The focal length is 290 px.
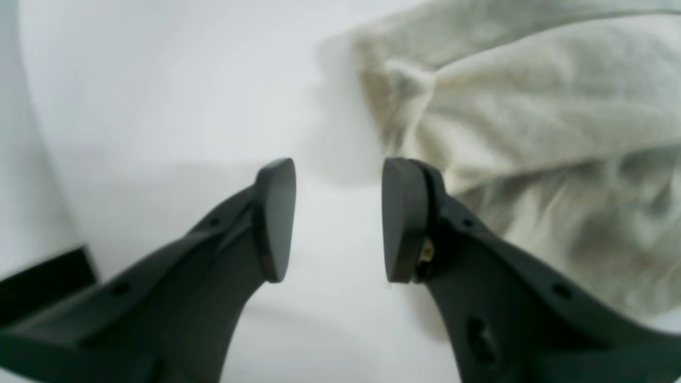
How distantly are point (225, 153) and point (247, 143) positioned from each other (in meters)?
0.020

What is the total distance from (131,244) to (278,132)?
0.620 feet

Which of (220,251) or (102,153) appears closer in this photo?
(220,251)

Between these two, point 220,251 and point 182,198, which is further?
point 182,198

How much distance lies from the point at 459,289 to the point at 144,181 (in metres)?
0.253

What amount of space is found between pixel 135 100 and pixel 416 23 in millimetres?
207

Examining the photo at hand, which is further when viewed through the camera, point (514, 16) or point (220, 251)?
point (514, 16)

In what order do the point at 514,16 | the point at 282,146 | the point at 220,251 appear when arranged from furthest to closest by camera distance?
the point at 282,146, the point at 514,16, the point at 220,251

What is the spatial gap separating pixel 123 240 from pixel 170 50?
0.582 ft

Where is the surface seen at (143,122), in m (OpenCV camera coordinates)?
(-0.154, -0.055, 0.219)

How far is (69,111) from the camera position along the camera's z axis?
24.2 cm

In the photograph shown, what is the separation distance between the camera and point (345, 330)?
8.29 inches

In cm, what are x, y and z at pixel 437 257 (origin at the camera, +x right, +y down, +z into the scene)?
(2.8, 1.9, 8.8)

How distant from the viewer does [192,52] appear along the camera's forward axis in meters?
0.190

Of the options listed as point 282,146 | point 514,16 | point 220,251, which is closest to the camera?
point 220,251

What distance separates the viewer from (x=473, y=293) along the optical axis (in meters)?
0.074

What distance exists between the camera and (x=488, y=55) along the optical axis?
144mm

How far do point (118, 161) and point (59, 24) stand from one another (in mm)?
114

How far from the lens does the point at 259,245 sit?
0.090 m

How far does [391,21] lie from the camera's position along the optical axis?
0.149 meters

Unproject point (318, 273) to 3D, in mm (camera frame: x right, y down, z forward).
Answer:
(-19, 56, 205)

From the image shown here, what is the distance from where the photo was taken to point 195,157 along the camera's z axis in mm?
212

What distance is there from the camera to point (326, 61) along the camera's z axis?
165mm
